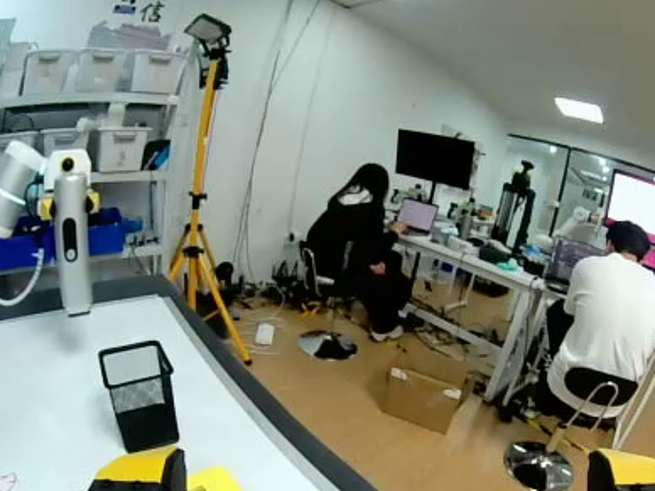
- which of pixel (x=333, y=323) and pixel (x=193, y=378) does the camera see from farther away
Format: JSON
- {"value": "pixel (x=333, y=323)"}
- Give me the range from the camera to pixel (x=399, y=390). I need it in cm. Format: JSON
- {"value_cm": 151}
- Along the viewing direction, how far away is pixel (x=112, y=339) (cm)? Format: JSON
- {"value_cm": 52}
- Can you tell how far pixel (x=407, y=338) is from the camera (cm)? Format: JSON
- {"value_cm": 243}
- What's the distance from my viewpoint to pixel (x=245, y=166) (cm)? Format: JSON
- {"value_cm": 274}
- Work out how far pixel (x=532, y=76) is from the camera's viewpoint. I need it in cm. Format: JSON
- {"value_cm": 333}
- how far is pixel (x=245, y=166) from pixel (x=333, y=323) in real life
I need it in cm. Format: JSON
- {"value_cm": 139}
